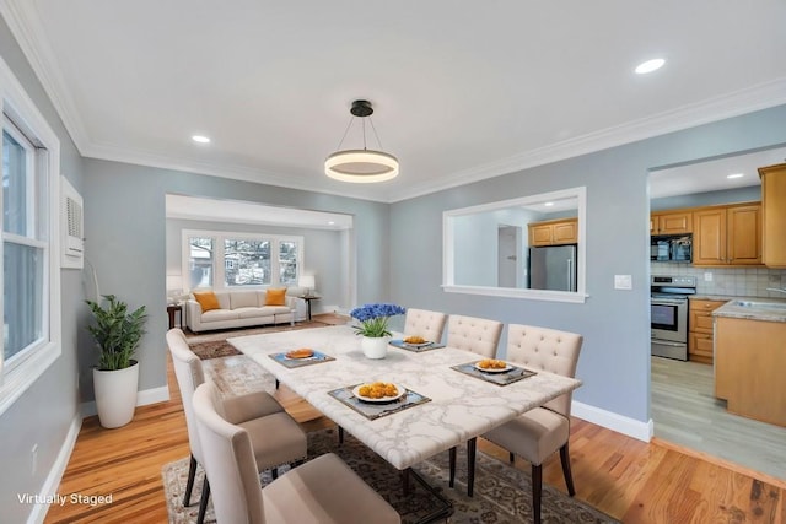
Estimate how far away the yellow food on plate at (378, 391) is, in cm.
144.7
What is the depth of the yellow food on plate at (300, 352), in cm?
206.6
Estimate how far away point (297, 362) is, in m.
1.997
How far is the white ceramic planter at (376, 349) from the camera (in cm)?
204.5
